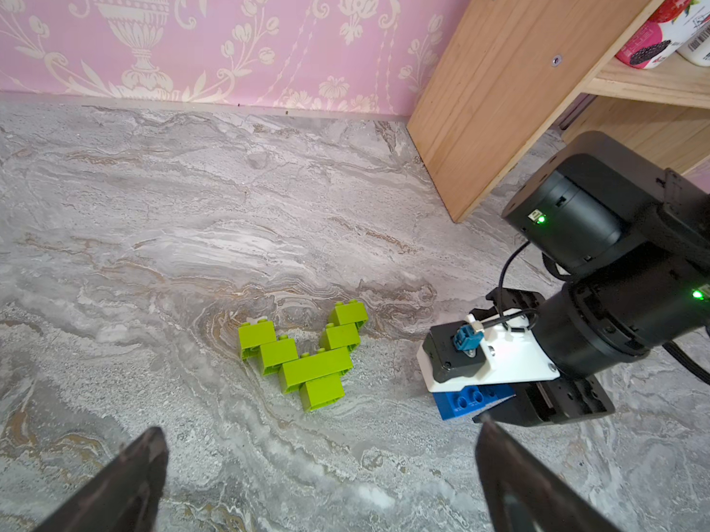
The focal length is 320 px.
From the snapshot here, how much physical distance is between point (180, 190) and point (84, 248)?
11.5 centimetres

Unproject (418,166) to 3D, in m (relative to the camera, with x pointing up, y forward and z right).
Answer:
(0.154, 0.540, 0.100)

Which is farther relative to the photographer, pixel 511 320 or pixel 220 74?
pixel 220 74

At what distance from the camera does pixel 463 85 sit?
0.454 metres

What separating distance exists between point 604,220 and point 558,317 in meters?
0.077

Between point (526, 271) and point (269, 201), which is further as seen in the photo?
point (526, 271)

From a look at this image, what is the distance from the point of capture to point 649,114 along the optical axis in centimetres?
60.5

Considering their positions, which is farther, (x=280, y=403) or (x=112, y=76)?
(x=112, y=76)

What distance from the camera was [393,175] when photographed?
0.509 meters

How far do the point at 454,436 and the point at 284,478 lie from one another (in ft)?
0.564

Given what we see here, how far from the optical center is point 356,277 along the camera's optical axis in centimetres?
39.5

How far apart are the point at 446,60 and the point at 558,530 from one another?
53.0 centimetres

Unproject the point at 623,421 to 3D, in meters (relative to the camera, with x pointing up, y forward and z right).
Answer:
(-0.169, 0.419, 0.311)

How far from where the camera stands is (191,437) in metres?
0.262

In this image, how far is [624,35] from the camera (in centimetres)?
29.6

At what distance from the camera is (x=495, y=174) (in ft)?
1.388

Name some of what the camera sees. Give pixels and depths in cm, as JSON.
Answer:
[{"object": "blue lego brick", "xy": [463, 401], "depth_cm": 29.1}]

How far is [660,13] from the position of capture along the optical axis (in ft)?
1.114
